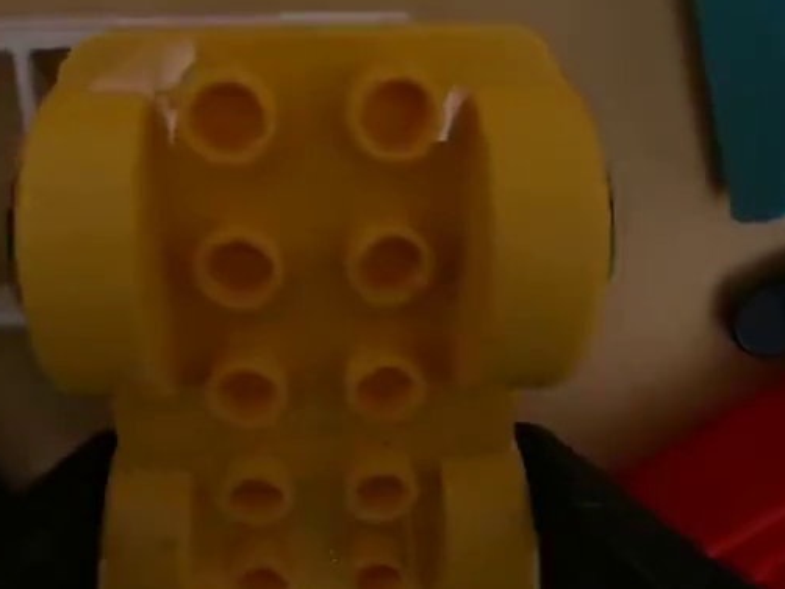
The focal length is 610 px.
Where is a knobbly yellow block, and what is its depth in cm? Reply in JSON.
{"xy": [311, 335], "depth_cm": 6.9}
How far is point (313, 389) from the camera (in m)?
0.071
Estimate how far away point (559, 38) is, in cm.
8.9
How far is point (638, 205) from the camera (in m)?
0.095
